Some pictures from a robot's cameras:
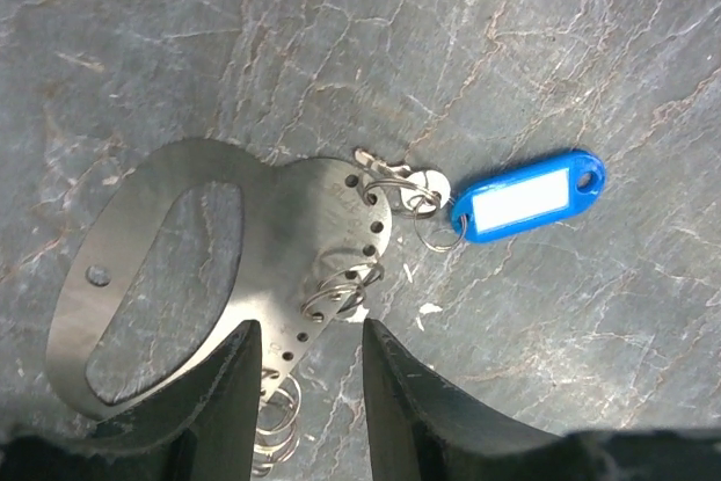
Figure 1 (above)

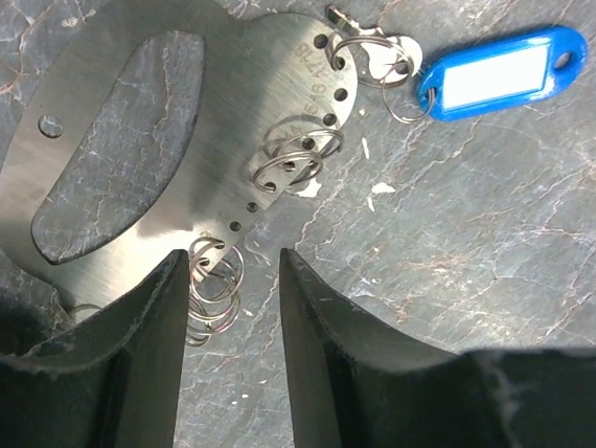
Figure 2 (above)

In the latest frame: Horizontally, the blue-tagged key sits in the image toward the right.
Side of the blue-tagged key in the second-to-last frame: right.
